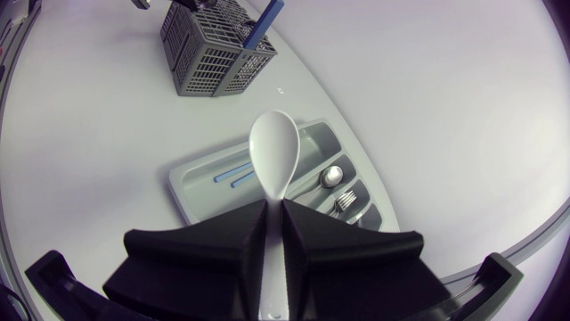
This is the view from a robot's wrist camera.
depth reading for pixel column 292, row 153	10.4 cm
distance camera to the white spoon at column 273, row 152	10.4 cm
pixel column 167, row 71 depth (from camera)	30.9 cm
